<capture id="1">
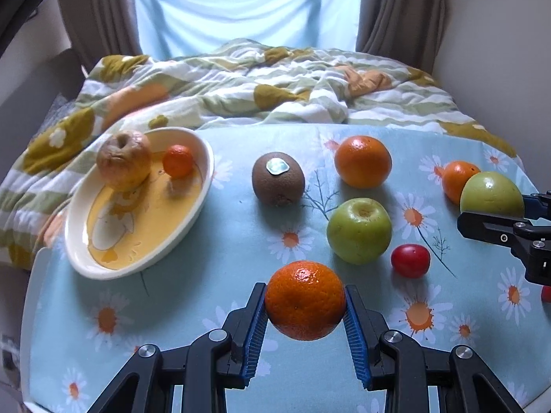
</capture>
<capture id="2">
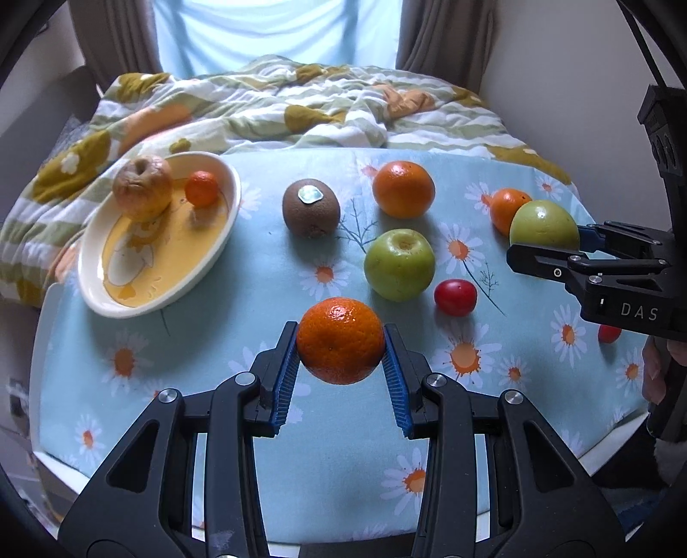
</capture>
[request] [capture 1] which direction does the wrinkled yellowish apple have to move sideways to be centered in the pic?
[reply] right
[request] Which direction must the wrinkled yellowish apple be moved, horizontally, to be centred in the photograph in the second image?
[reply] right
